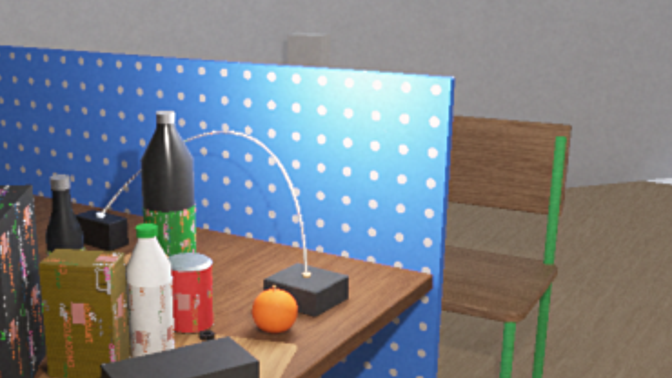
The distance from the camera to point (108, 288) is 4.0 feet.
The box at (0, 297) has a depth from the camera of 3.6 feet.
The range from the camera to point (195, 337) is 4.6 feet.
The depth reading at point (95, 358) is 4.1 feet.
